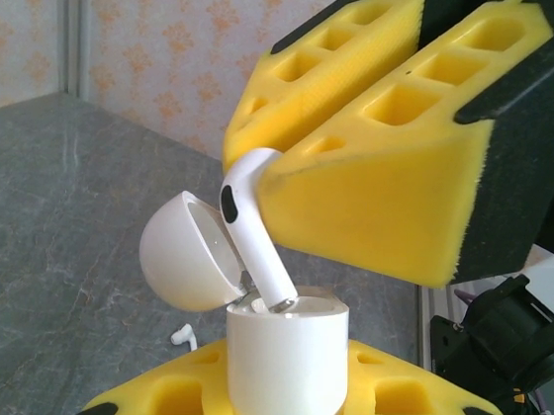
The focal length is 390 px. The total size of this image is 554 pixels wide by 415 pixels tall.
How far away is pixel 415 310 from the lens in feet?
1.74

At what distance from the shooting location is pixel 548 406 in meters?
0.47

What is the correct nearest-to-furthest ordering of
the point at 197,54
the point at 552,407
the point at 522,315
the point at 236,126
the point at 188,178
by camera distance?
the point at 236,126, the point at 522,315, the point at 552,407, the point at 188,178, the point at 197,54

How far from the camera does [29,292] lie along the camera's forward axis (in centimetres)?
37.2

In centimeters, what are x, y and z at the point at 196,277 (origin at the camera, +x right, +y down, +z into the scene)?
(-1.3, 1.1, 6.2)

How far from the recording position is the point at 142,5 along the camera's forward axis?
0.67 meters

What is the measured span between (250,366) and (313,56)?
6.9 cm

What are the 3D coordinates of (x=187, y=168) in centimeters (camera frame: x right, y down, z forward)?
(-14.7, -6.4, 64.6)

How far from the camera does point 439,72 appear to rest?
0.07 m

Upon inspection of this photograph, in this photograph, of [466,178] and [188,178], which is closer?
[466,178]

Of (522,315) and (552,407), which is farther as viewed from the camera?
(552,407)

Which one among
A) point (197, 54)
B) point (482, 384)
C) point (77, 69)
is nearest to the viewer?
point (482, 384)

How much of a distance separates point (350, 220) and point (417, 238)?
0.040ft

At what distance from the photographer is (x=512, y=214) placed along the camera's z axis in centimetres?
7.4

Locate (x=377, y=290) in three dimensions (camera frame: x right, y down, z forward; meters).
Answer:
(0.140, 0.115, 0.537)

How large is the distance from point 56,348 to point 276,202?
0.35m

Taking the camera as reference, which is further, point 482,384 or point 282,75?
point 482,384

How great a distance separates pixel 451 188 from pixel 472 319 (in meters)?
0.36

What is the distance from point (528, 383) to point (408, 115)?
0.38 meters

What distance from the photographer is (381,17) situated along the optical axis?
93 millimetres

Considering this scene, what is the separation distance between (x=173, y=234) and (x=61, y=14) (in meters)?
0.80

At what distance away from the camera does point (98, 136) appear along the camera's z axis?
2.096 ft

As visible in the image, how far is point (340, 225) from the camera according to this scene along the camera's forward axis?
71 millimetres
